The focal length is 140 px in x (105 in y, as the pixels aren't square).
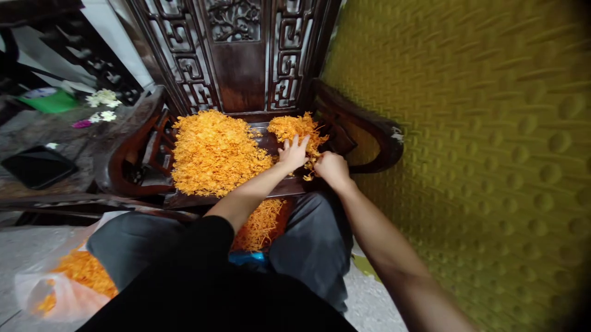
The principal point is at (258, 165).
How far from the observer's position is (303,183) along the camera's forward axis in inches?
20.08

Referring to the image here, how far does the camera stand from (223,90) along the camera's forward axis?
1.797ft

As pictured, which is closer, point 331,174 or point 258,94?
point 331,174

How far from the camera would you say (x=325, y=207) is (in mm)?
378

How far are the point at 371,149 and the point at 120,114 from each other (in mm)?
781

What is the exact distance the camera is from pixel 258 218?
1.834 ft

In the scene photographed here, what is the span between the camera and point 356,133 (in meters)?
0.476

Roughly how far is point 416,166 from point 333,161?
166 millimetres

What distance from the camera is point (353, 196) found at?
0.320 m

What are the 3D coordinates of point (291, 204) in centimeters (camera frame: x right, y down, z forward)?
(12.7, 19.9, 56.2)

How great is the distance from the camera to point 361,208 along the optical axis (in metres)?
0.306

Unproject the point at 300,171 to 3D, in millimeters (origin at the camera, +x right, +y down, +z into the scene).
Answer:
(151, 24, 525)

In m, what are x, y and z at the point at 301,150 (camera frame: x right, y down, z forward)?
(0.129, -0.062, 0.437)

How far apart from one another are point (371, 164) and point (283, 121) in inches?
14.78

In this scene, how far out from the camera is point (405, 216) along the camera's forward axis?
1.221ft

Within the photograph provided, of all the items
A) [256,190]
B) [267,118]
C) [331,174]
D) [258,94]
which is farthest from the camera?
[267,118]

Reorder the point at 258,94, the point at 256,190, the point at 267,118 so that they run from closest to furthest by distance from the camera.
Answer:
the point at 256,190 → the point at 258,94 → the point at 267,118

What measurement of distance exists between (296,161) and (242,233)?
384 mm

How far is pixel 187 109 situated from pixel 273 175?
0.533m

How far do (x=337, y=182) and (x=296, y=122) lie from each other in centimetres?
35.2

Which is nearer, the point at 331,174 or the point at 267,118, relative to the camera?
the point at 331,174

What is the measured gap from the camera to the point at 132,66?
515 mm
